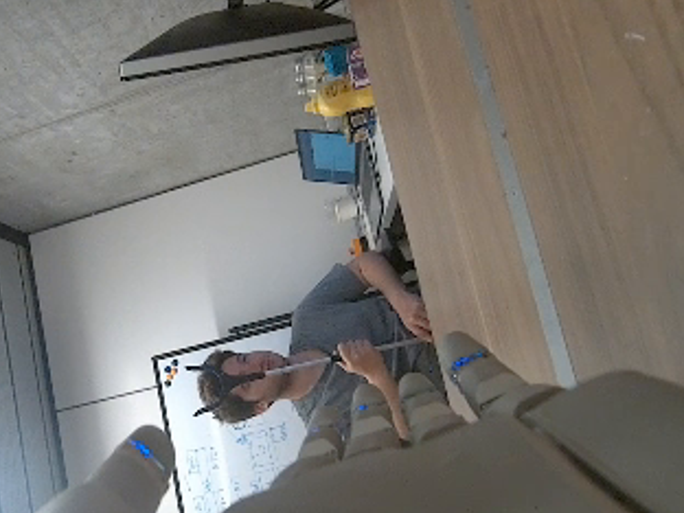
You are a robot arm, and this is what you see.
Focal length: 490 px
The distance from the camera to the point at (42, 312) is 2.252 metres.
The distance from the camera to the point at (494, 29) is 0.255 metres.
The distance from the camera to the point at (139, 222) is 2.383 metres.
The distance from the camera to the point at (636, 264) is 0.185 metres.
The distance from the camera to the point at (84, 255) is 2.335 metres.
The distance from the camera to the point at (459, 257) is 0.372 metres.
